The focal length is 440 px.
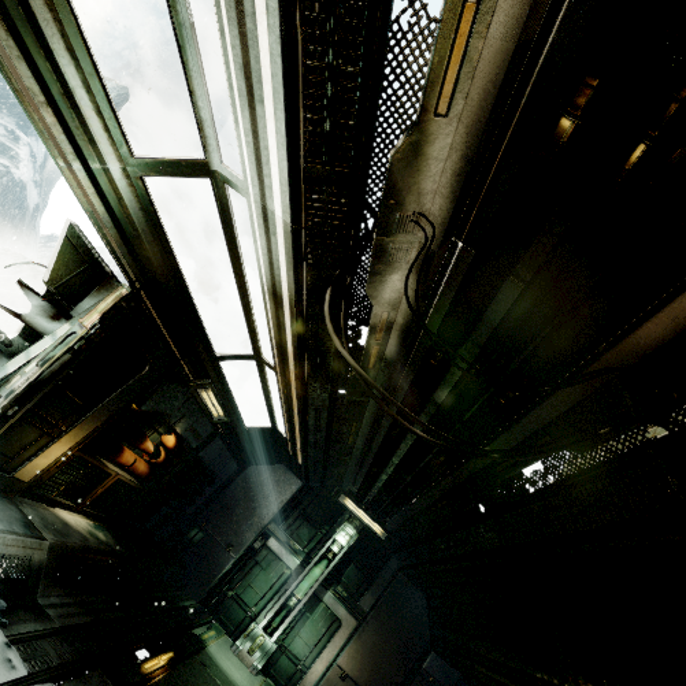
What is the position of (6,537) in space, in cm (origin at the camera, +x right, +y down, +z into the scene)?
(-365, 213, 486)

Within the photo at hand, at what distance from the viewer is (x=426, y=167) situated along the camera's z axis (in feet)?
10.1

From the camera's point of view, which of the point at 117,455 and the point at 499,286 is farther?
the point at 117,455

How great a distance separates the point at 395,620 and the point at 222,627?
14.7ft

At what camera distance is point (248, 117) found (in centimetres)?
314

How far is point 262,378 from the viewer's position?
781cm

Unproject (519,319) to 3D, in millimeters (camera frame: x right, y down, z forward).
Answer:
(1459, -183, 3549)

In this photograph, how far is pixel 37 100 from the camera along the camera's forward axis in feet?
11.0

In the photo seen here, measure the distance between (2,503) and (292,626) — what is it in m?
8.44

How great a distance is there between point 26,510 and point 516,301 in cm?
660

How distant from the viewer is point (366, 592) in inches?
461

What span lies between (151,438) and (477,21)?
824 cm

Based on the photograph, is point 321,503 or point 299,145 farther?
point 321,503

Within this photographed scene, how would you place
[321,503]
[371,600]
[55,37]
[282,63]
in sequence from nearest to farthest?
[282,63]
[55,37]
[371,600]
[321,503]

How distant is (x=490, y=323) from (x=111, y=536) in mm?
7884

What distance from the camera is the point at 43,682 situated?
4147 millimetres

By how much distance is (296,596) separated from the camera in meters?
11.2

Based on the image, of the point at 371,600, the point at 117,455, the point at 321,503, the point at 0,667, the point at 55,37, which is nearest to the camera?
the point at 55,37

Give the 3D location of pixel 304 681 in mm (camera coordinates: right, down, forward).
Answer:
(-936, 8448, 10674)

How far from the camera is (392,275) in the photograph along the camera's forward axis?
414 cm

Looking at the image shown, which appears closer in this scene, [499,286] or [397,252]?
[499,286]

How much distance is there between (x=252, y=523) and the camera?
40.7 feet

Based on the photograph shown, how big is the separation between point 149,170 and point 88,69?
85 centimetres
